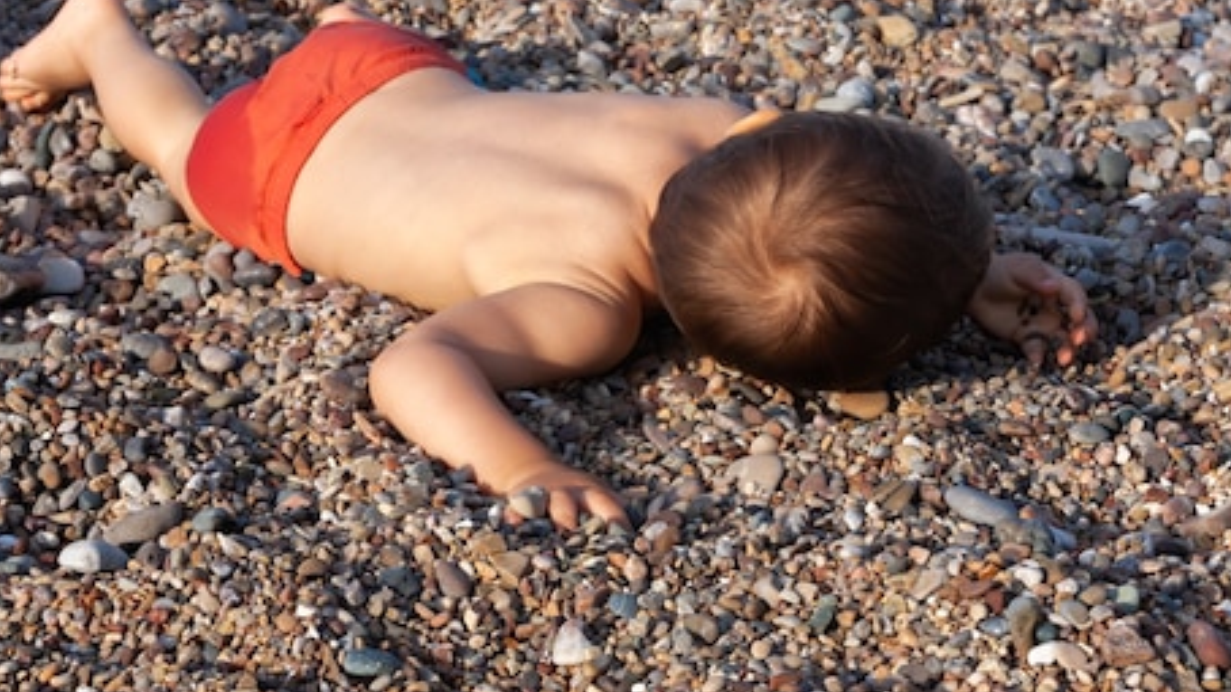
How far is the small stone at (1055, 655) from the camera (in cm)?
315.8
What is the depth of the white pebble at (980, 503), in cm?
358.0
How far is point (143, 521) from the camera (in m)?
3.557
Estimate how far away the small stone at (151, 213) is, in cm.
473.8
